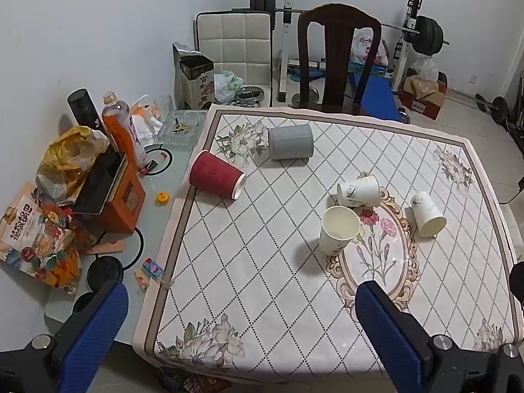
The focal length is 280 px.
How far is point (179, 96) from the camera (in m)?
1.265
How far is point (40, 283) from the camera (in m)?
0.503
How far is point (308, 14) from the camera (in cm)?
106.1
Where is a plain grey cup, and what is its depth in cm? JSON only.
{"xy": [287, 141], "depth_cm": 64.8}
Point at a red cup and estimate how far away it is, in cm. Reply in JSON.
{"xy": [210, 174], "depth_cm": 59.9}
